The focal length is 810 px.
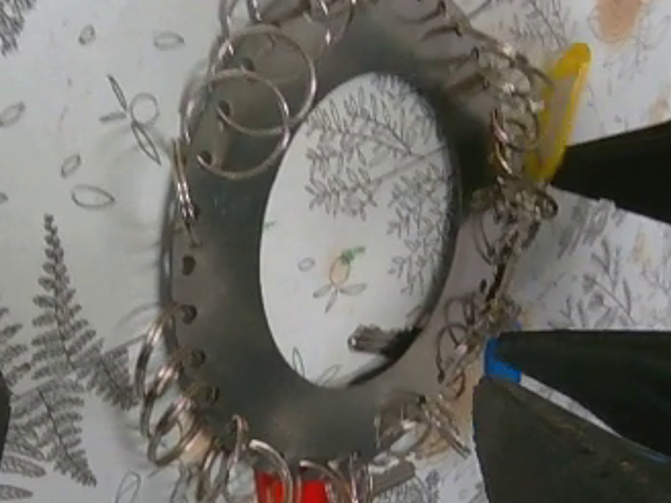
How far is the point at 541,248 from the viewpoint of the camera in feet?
1.032

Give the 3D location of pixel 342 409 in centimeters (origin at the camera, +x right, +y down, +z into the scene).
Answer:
(0.2, 4.5, 22.7)

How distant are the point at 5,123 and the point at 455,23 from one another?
14.2 cm

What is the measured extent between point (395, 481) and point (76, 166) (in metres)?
0.163

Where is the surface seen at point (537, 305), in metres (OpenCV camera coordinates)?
(0.078, 0.022, 0.324)

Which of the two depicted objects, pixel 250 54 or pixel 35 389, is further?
pixel 250 54

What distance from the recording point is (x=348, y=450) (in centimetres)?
23.3

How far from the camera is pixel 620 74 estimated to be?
337 millimetres

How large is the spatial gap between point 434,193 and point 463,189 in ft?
0.042

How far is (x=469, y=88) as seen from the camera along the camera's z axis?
0.815ft

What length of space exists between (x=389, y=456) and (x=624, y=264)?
18.6 cm

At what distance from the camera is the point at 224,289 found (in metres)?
0.185

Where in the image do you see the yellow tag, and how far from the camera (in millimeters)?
[559, 103], 287 millimeters

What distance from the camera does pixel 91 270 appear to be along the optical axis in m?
0.158

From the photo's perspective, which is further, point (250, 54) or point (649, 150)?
point (649, 150)

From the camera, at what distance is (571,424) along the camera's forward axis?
0.118 meters

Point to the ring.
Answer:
(279, 399)

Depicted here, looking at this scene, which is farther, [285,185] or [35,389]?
[285,185]

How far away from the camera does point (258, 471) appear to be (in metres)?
0.208
